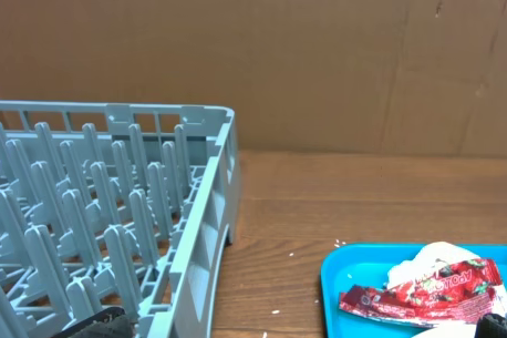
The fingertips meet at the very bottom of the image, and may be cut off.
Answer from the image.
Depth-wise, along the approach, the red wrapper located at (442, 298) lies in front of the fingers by 16.2 centimetres.
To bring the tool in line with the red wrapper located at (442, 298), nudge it right.
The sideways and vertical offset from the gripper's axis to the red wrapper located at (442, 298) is 11.5 centimetres to the right and 13.3 centimetres down.
